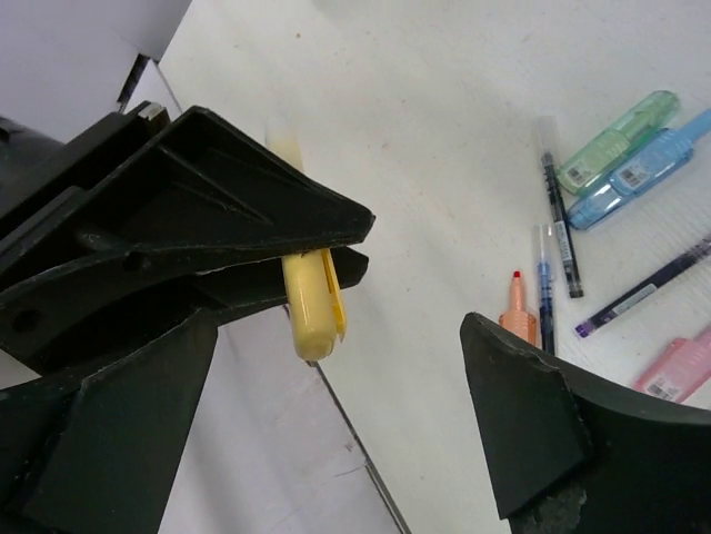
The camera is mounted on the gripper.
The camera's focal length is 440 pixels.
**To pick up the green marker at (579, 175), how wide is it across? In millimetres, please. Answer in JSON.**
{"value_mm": 23}

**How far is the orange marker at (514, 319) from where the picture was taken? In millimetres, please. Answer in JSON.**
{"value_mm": 335}

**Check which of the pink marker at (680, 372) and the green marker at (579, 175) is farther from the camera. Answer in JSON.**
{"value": "green marker"}

